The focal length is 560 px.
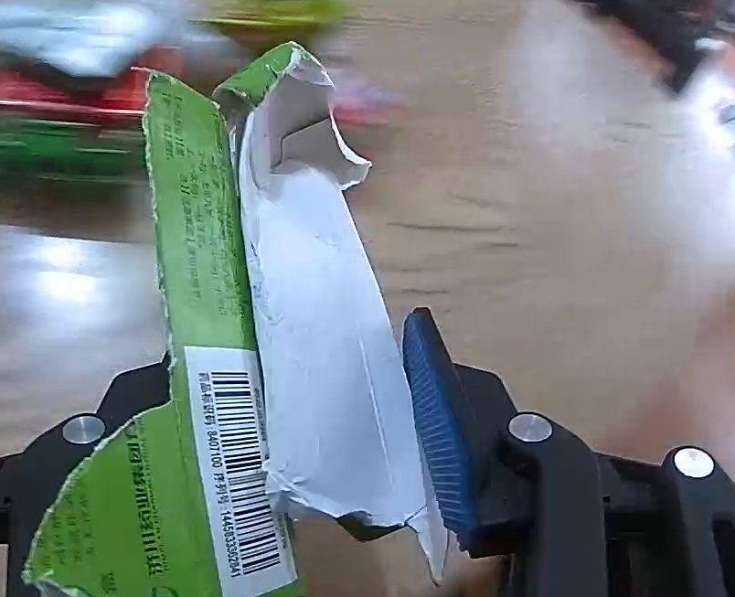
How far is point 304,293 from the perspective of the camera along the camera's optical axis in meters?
0.105

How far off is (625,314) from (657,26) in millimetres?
1347

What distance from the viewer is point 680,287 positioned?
319 millimetres

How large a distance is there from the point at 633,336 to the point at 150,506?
275mm

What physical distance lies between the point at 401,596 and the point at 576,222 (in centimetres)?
22.9

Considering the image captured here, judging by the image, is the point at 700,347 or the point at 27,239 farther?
the point at 700,347

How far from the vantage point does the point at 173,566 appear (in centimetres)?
6.7

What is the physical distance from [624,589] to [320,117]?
0.387ft

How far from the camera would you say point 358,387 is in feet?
0.332

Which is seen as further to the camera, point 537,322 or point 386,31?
point 386,31

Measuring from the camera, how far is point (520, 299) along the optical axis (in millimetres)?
272

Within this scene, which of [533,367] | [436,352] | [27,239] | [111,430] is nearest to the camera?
[111,430]

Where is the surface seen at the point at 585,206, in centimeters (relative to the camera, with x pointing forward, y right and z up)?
(32.8, 13.6, 5.2)

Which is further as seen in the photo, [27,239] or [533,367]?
[533,367]

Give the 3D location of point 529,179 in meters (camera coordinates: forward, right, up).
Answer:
(0.324, 0.099, 0.068)

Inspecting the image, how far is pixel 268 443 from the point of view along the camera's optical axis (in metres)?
0.087

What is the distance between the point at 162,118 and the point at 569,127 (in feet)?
1.136

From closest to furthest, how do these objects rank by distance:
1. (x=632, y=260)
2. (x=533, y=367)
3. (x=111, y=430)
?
(x=111, y=430) → (x=533, y=367) → (x=632, y=260)

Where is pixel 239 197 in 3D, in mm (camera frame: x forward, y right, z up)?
(105, -25, 19)

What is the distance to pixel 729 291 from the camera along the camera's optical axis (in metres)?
0.336

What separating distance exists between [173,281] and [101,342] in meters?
0.132

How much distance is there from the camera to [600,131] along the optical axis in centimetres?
38.5

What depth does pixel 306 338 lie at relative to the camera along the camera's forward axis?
3.94 inches
